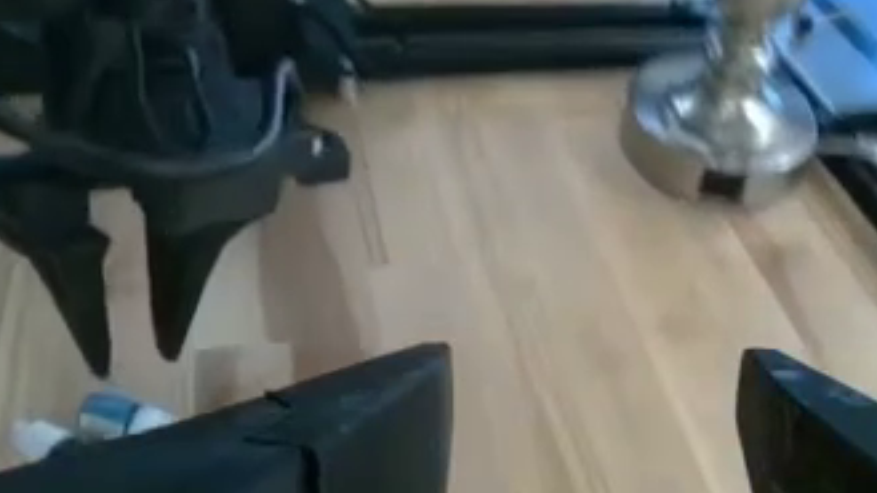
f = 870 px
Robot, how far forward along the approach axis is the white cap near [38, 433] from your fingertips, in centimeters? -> Still 20.6 centimeters.
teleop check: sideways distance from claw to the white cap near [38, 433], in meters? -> Roughly 0.211 meters left for the white cap near [38, 433].
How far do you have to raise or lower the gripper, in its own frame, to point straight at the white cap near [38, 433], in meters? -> The up/down move of the end effector in its own frame that lines it up with the white cap near [38, 433] is 0.145 meters down.
